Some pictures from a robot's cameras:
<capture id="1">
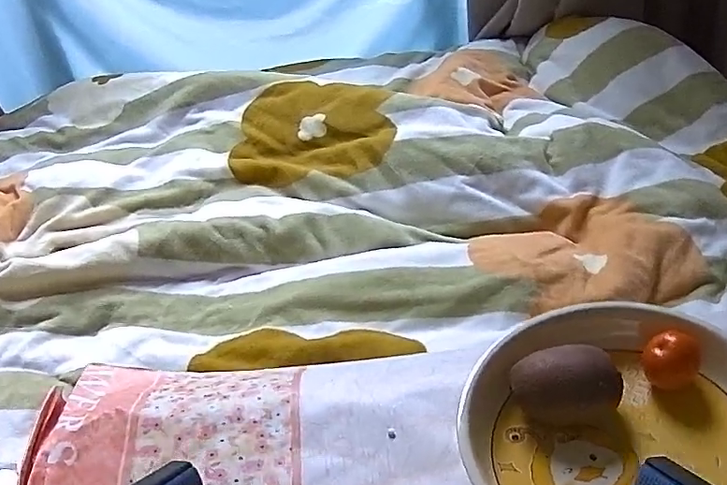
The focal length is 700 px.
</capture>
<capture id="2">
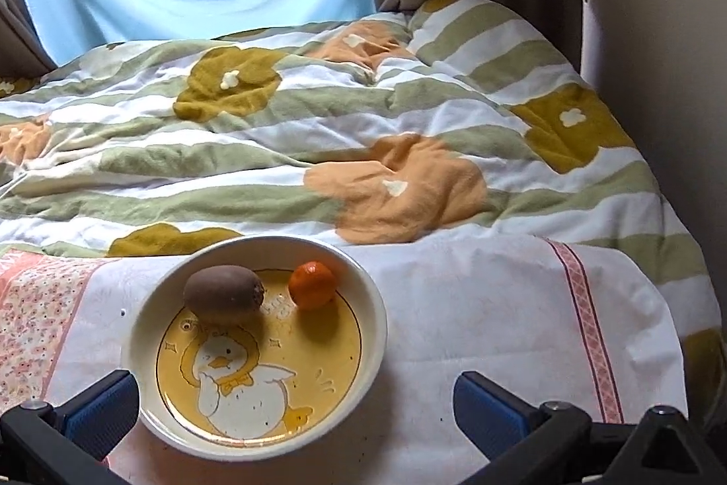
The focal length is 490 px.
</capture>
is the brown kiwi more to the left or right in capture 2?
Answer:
left
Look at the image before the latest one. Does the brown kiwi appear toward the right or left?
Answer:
right
